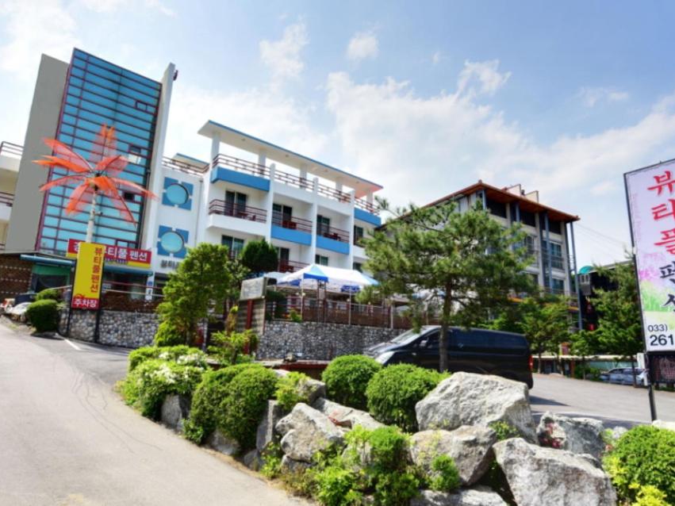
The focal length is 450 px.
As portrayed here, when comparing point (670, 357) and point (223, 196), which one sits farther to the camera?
point (223, 196)

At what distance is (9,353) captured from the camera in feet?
38.6

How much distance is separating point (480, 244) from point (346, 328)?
33.4ft

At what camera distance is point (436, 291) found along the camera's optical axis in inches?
439

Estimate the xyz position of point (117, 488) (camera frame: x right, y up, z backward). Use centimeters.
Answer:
(-232, -249, -480)

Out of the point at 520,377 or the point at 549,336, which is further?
the point at 549,336

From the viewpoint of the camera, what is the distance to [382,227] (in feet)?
39.5

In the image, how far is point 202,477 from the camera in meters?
5.39

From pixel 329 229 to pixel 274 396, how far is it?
2543 centimetres

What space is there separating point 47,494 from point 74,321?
13.6m

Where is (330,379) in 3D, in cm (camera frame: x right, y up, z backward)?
(-11, -198, -705)

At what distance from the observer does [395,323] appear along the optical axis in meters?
21.7

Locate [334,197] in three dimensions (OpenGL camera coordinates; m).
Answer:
(-0.21, 3.90, -31.48)

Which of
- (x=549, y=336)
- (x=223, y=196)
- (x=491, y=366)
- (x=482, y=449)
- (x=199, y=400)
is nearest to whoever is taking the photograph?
(x=482, y=449)

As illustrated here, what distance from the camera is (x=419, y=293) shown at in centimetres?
1139

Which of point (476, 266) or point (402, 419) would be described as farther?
point (476, 266)

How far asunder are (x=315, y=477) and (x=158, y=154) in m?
24.5

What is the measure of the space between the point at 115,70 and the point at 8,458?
27.9 metres

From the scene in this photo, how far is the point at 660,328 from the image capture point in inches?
295

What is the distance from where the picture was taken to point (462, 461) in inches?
172

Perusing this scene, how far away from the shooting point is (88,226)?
22.5 meters

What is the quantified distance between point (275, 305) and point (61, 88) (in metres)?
19.4

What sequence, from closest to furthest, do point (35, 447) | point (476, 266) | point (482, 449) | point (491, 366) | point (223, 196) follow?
point (482, 449) < point (35, 447) < point (476, 266) < point (491, 366) < point (223, 196)
